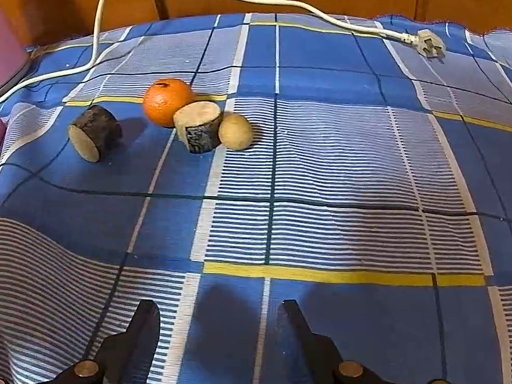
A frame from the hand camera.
(1) Is the 7 centimeters opening of the gripper wide enough for the pale cut cylinder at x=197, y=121? Yes or no?
Solution: Yes
(2) As the camera sees it, how much left or right, up or down, and forward or back does the pale cut cylinder at x=197, y=121 need to travel to get to the orange at x=167, y=95? Report lengths in cm.
Solution: 2.2 to the left, 2.5 up, 1.4 forward
